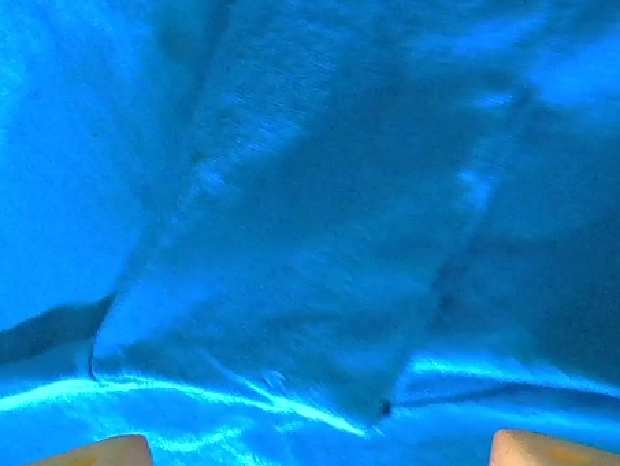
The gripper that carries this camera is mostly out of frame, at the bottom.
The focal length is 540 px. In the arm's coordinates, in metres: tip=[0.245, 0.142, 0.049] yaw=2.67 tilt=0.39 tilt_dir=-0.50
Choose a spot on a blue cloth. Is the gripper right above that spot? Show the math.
Blue cloth: pixel (319, 207)
Spot straight below the gripper: (365, 378)
Offset right in the picture ≈ -0.013 m
Offset up in the picture ≈ 0.035 m
Picture right, in the arm's axes = (cos(yaw), sin(yaw)) = (cos(2.67), sin(2.67)) = (-0.891, 0.454)
Picture up, in the arm's axes = (-sin(yaw), cos(yaw)) = (-0.454, -0.891)
Move = offset right × picture right + offset up × picture up = -0.013 × (-0.891, 0.454) + 0.035 × (-0.454, -0.891) = (-0.004, -0.037) m
New position = tip + move = (0.245, 0.142) + (-0.004, -0.037) = (0.241, 0.105) m
Length of the move = √((-0.004)² + (-0.037)²) = 0.037 m
Lined up (within 0.02 m)? 0.037 ≥ 0.02, so no
